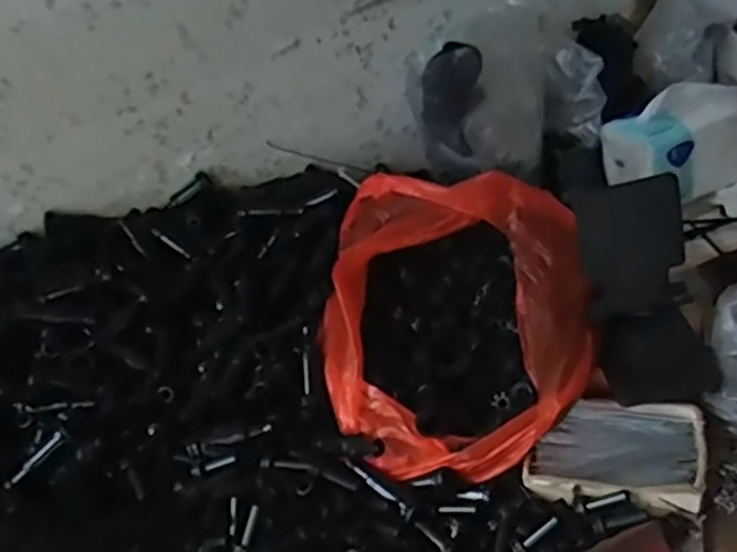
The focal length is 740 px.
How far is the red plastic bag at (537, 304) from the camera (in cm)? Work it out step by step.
Opposite edges: (477, 176), (477, 484)
Physical size: about 24.2 cm
Apparent size = 484 - 176 = 308 px
Distance from the camera = focal length * physical size / apparent size = 740 * 24.2 / 308 = 58.1 cm
